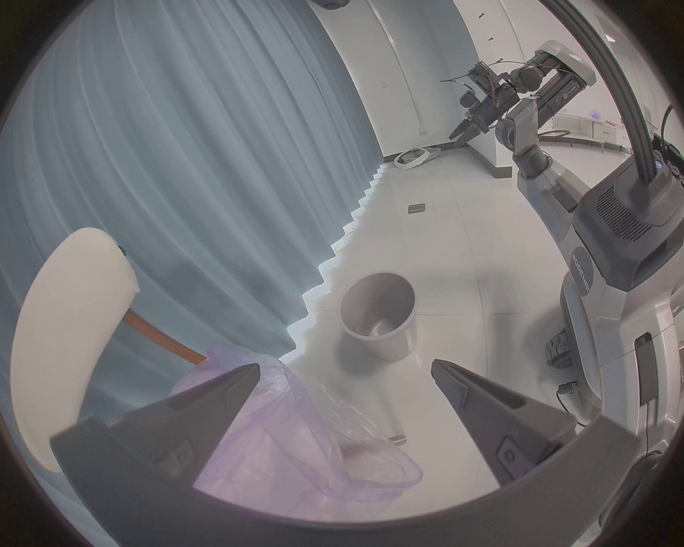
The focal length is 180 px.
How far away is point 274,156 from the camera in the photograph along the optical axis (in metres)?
0.707

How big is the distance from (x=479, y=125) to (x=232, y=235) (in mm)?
728

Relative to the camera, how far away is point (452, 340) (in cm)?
52.7

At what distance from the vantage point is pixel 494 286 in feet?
1.897

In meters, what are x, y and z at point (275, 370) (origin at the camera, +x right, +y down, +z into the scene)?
(-0.077, 0.113, 0.193)

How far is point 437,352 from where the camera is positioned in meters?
0.526

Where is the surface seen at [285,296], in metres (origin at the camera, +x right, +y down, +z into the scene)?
(-0.226, 0.092, 0.717)

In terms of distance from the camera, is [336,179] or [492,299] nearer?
[492,299]

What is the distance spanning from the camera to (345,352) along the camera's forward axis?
67.0 cm

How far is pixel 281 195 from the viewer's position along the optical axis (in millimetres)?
807

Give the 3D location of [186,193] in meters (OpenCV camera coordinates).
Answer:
(-0.459, -0.236, 0.417)

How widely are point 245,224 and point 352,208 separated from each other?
0.884m

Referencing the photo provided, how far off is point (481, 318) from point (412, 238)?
1.859 feet

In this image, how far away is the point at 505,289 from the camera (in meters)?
0.546

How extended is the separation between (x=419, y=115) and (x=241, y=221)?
2.231 metres

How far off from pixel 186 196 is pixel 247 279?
13.38 inches

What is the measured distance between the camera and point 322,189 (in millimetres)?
996

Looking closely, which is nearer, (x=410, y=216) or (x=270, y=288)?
(x=270, y=288)

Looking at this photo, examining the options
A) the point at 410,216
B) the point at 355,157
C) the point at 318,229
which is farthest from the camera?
the point at 355,157

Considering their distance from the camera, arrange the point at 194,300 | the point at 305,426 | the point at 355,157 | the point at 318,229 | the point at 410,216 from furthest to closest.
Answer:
1. the point at 355,157
2. the point at 410,216
3. the point at 318,229
4. the point at 194,300
5. the point at 305,426

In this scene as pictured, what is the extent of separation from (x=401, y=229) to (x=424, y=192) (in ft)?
1.599

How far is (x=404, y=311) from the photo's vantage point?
1.935 feet

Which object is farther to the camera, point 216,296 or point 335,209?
point 335,209
